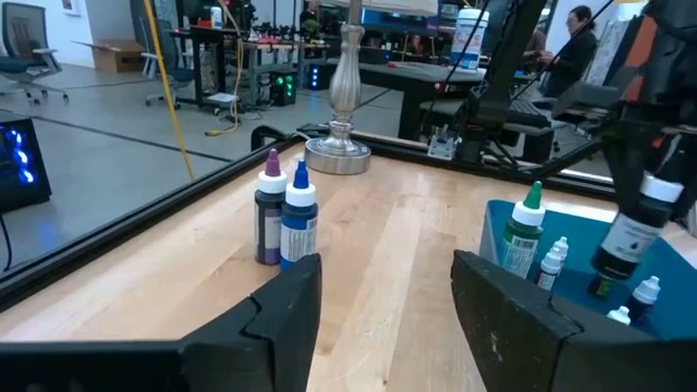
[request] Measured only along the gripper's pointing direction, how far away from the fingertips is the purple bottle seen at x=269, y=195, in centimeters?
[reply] 22.2 cm
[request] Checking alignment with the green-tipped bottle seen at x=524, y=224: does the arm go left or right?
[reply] right
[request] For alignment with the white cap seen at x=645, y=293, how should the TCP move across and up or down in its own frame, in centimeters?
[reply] right 26.7 cm, down 14.0 cm
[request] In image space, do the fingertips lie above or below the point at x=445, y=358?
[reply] above
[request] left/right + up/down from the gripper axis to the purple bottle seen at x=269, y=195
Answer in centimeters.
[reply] left 8.9 cm, down 5.6 cm
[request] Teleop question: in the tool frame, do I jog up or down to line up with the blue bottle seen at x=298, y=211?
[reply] down
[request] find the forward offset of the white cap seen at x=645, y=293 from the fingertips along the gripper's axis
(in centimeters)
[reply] 18.4 cm
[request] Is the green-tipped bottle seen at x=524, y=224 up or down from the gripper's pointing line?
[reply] down
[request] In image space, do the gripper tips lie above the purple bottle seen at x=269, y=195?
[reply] no
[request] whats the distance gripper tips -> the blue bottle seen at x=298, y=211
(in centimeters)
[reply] 22.0 cm
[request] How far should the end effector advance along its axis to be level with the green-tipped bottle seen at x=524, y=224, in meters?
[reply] 0.203 m
